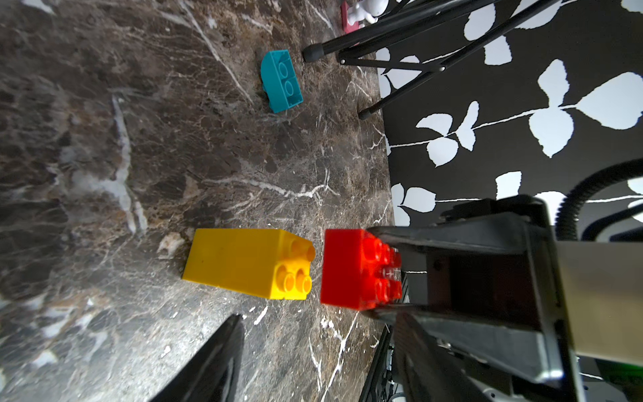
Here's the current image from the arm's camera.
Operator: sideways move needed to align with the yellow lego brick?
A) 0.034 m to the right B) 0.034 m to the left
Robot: B) 0.034 m to the left
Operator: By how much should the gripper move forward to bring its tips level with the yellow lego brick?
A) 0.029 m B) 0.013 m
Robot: A) 0.029 m
